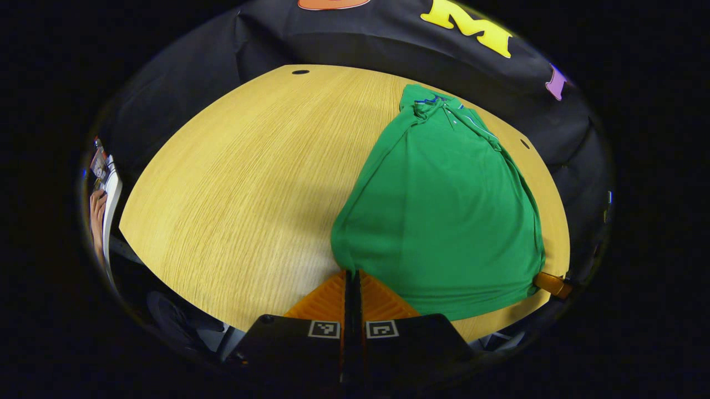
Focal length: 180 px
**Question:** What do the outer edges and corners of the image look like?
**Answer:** They are dark, with the scene visible inside a rounded fisheye view.

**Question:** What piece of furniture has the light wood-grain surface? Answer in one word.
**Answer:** Table

**Question:** From this vantage point, how far off is the wooden table located at (233, 183) (cm)? No need to be exact.
**Answer:** The depth is 16cm.

**Question:** Give an estimate of the distance between the green polo shirt located at (444, 205) and pixel (228, 225). Give it in cm. No need to be exact.
**Answer:** Best guess: 23cm.

**Question:** Along the viewing direction, how far away is pixel (228, 225) (cm)? No need to be exact.
**Answer:** About 14cm.

**Question:** How far away from the viewer does the green polo shirt located at (444, 205) sit (cm)? No need to be exact.
**Answer:** The camera is 18cm from the green polo shirt located at (444, 205).

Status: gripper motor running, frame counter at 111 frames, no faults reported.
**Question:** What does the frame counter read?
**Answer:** 111 frames

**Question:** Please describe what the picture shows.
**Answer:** A wide-angle view shows a green shirt lying on a light wooden table, with a gripper at the bottom and colourful letters on a dark cloth behind.

